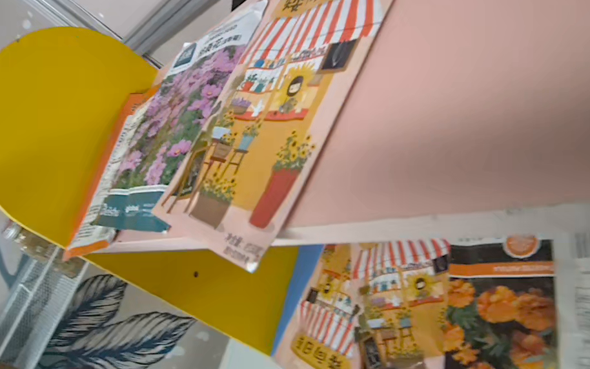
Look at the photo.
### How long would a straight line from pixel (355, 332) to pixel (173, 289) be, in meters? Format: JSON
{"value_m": 0.183}

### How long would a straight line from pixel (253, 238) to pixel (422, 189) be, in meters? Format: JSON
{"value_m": 0.070}

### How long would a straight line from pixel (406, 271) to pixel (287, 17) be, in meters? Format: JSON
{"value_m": 0.272}

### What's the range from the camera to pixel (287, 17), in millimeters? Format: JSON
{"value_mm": 254}

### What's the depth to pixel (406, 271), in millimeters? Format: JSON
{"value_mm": 442}

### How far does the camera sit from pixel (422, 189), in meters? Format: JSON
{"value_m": 0.130}

